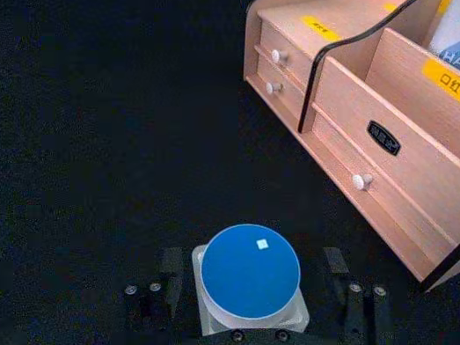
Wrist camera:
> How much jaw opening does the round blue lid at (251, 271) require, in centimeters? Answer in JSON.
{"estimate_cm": 5.2}
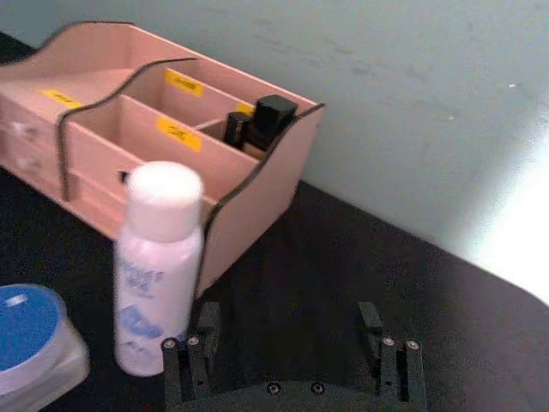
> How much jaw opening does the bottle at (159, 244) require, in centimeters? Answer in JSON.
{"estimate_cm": 4.3}
